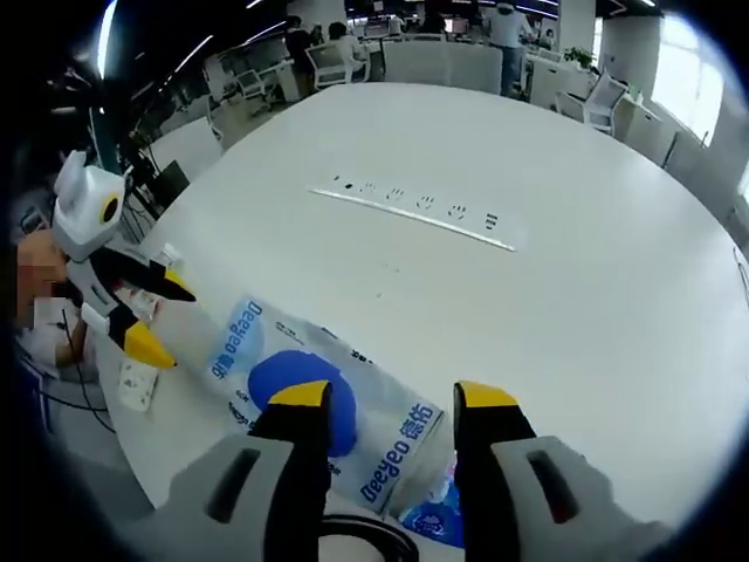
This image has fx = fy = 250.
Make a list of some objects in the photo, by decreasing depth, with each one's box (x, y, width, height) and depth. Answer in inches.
- white office chair: [235, 69, 35, 47], 110.6 in
- white power strip: [310, 176, 215, 76], 10.8 in
- white blue wipes package: [165, 296, 287, 217], 6.2 in

